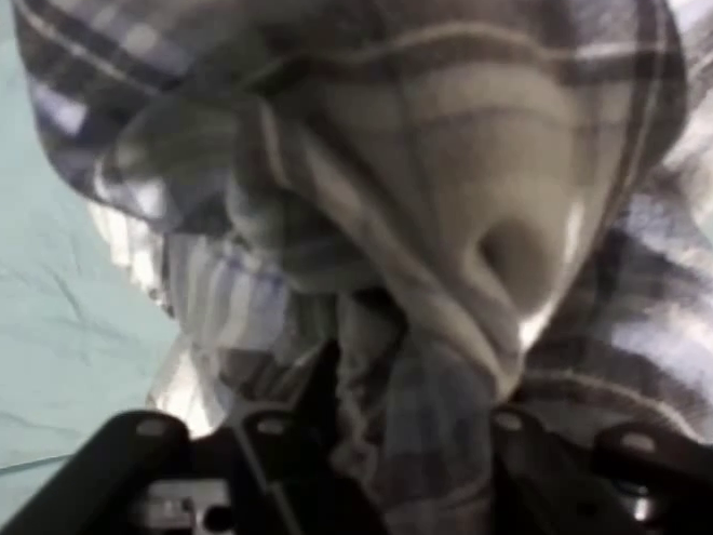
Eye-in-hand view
Query: How far into the scene is the surface at (x=151, y=339), counting from the camera? (in mm) No need to be exact. Answer in a sentence.
Result: The estimated depth of the surface at (x=151, y=339) from the camera is 823 mm.
Query: If I drew a straight line from the surface at (x=391, y=480) to the surface at (x=125, y=322), how long would it be? (in mm) No need to be exact. Answer in a sentence.
Result: The straight-line distance between the surface at (x=391, y=480) and the surface at (x=125, y=322) is 724 mm.
Query: Is the surface at (x=556, y=446) nearer the camera than the surface at (x=595, y=502), or is it the reverse? Answer in a sentence.
Result: Comparing how far the surface at (x=556, y=446) and the surface at (x=595, y=502) are from the camera, the nearer is the surface at (x=595, y=502).
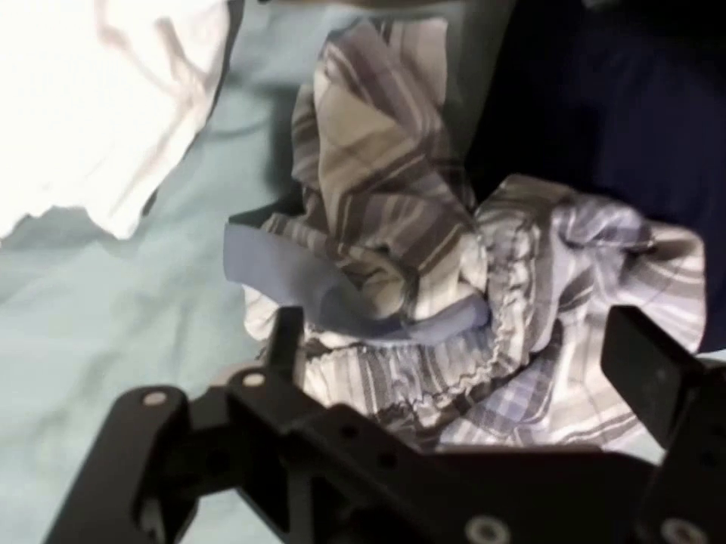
Query: How far into the scene is the surface at (x=652, y=203), counting from the camera? (in mm) No need to be exact. Answer in a sentence.
Result: The estimated depth of the surface at (x=652, y=203) from the camera is 272 mm.
Query: If I drew a straight line from the surface at (x=12, y=440) to the surface at (x=152, y=374), how long would it be? (in mm) No need to be exact. Answer in a sentence.
Result: The straight-line distance between the surface at (x=12, y=440) and the surface at (x=152, y=374) is 117 mm.
Query: Is the surface at (x=436, y=24) nearer the camera than the surface at (x=106, y=26), or is it the reverse? Answer in a sentence.
Result: Comparing how far the surface at (x=436, y=24) and the surface at (x=106, y=26) are from the camera, the nearer is the surface at (x=106, y=26).
